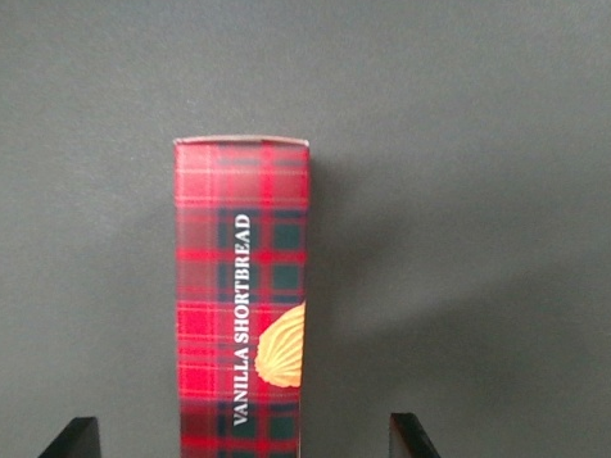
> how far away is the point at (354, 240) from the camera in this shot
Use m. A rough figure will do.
Approximately 0.25 m
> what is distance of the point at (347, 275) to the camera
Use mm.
Approximately 251 mm
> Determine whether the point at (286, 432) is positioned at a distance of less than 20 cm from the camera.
Yes
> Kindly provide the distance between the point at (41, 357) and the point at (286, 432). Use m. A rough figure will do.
Approximately 0.16 m
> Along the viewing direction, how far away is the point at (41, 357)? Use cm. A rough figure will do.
Approximately 25 cm
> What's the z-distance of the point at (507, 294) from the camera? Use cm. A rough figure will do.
Approximately 25 cm
